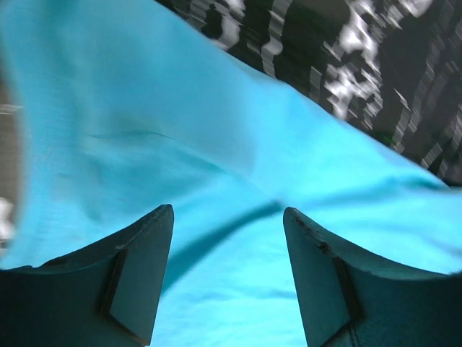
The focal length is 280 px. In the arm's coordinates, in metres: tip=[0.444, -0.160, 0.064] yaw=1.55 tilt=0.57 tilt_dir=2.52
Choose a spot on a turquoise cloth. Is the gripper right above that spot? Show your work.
Turquoise cloth: pixel (143, 118)
Spot straight below the gripper: (204, 177)
Gap right in the image ≈ -0.036 m
Gap up in the image ≈ 0.042 m
Image right, in the arm's axes = (cos(yaw), sin(yaw)) = (cos(1.55), sin(1.55)) = (0.021, 1.000)
Image up, in the arm's axes = (-sin(yaw), cos(yaw)) = (-1.000, 0.021)
Move = gap right × image right + gap up × image up = -0.036 × (0.021, 1.000) + 0.042 × (-1.000, 0.021) = (-0.043, -0.035) m
Target = tip + move = (0.444, -0.160) + (-0.043, -0.035) = (0.401, -0.195) m
Distance to move = √((-0.043)² + (-0.035)²) = 0.055 m
Lined up (within 0.02 m)? 0.055 ≥ 0.02, so no
